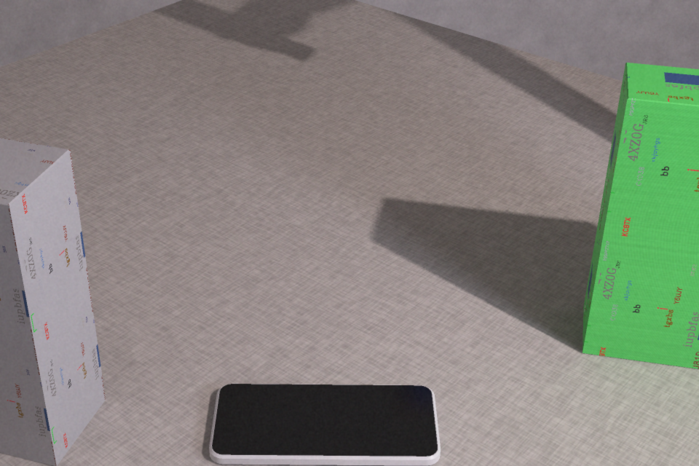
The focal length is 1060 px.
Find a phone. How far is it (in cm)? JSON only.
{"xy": [325, 424], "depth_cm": 72.0}
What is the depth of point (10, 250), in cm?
60.3
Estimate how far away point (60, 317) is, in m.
0.664
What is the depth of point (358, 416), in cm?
72.8
